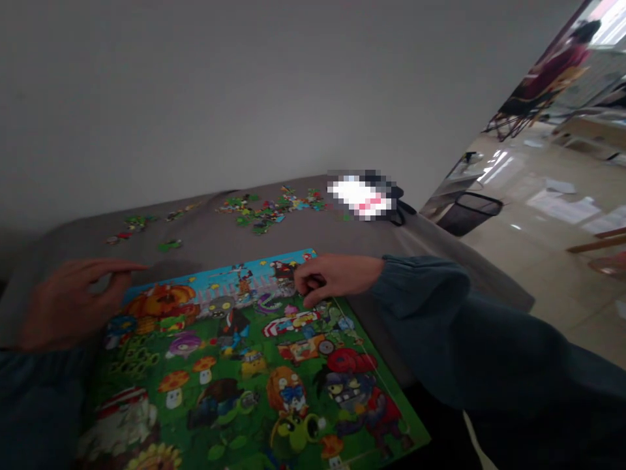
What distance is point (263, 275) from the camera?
1.059ft

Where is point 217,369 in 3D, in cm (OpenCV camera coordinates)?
(-10.5, 19.6, 22.4)

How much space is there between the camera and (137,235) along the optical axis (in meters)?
0.370

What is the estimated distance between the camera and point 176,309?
274 mm

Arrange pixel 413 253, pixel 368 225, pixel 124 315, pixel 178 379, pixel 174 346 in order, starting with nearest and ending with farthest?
1. pixel 178 379
2. pixel 174 346
3. pixel 124 315
4. pixel 413 253
5. pixel 368 225

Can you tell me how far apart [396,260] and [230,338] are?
235 millimetres

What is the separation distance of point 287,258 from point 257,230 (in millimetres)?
101

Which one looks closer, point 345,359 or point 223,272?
point 345,359

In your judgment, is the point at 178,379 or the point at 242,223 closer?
the point at 178,379

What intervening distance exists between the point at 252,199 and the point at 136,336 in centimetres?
35.9

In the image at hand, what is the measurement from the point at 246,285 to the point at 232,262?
2.45 inches

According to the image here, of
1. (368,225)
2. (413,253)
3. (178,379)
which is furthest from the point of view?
(368,225)

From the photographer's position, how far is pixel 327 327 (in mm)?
266

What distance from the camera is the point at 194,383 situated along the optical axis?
21.4cm

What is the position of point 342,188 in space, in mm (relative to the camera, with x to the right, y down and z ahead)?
(67, -140, 474)

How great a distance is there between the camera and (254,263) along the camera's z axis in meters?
0.338

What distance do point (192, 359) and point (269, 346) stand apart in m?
0.085

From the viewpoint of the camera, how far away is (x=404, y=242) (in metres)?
0.395

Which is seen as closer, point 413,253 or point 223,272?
point 223,272

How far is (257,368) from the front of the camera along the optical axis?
8.90 inches

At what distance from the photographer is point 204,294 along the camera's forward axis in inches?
11.52

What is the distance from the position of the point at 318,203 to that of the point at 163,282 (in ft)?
1.124

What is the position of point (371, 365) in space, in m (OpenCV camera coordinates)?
(0.065, 0.194, 0.234)
